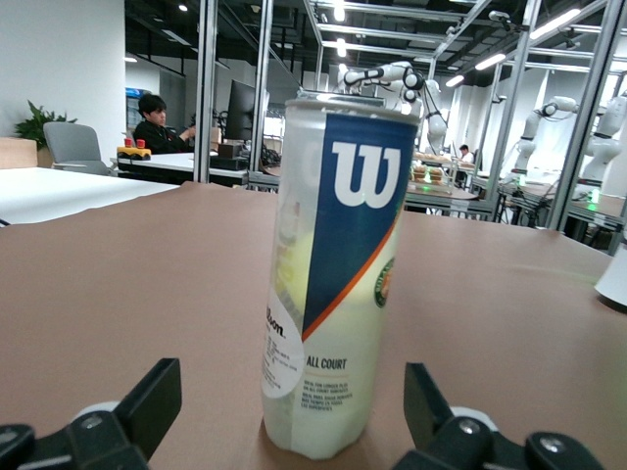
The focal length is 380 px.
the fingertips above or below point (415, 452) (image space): above
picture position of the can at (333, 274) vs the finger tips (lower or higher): higher
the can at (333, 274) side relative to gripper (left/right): right
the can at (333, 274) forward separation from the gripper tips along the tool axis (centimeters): 3.9
